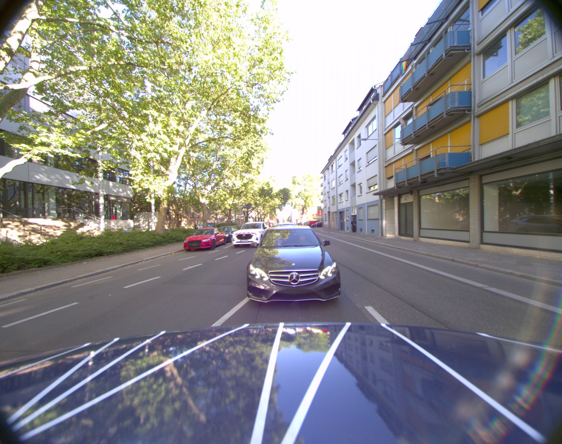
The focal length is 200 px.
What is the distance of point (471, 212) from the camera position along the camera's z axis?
361 inches

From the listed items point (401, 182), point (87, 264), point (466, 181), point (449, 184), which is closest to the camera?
point (87, 264)

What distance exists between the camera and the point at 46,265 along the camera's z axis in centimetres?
728

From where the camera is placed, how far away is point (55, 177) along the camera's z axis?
61.0ft

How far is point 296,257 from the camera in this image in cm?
431

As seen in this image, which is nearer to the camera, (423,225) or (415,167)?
(415,167)

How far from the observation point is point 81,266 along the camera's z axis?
826 centimetres

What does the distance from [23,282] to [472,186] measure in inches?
685

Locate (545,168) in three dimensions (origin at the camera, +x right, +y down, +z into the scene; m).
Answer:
(8.84, -1.88, 6.62)

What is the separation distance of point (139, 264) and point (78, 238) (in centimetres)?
382

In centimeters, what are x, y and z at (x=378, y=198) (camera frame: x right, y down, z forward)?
(886, -240, 1807)

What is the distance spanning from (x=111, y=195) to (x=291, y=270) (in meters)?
30.3

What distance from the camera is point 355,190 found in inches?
1024

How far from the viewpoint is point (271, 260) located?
4068 mm

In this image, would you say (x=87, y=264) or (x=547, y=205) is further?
(x=547, y=205)

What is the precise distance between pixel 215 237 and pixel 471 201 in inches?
545

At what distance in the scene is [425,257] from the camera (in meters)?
8.95

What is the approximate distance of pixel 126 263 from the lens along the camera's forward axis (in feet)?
29.5

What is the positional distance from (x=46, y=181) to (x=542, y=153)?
3179 centimetres

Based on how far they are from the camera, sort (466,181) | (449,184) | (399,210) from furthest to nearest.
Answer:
(399,210) > (449,184) > (466,181)

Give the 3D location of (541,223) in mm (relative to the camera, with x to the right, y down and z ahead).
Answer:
(16716, -71, 12710)

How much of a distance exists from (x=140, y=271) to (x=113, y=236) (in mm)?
5931
